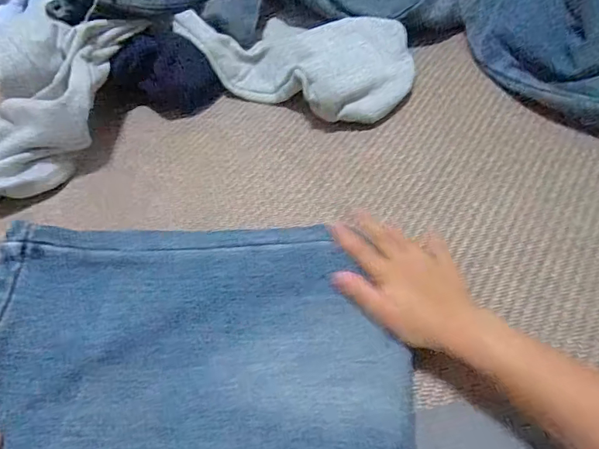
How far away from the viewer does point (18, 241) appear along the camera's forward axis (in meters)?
0.380

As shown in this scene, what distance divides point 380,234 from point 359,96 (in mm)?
227

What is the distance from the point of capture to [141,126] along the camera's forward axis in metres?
0.600

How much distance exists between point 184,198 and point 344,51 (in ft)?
0.896

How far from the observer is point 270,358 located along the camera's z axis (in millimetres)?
348

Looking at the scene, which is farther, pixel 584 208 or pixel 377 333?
pixel 584 208

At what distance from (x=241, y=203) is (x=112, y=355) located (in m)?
0.212

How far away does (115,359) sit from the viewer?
1.162 ft

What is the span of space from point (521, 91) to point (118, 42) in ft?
1.680

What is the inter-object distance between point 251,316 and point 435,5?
1.718ft

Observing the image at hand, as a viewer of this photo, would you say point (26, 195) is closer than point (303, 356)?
No

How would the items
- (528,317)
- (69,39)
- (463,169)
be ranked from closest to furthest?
1. (528,317)
2. (463,169)
3. (69,39)

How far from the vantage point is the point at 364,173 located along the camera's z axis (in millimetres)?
514

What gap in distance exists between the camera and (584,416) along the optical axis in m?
0.278

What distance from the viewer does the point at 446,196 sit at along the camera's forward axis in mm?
483

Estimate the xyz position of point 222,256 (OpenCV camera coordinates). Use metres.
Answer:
(-0.069, 0.028, 0.394)

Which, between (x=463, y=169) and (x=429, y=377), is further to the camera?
(x=463, y=169)

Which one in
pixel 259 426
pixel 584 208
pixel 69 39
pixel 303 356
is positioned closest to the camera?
pixel 259 426

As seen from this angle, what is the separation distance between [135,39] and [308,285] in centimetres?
43.2

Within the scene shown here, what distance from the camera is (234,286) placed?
382 mm

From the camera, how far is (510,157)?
508 mm

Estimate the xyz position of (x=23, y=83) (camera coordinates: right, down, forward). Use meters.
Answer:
(-0.348, -0.177, 0.542)

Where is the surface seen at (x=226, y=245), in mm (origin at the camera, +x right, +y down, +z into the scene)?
(-66, 18, 399)
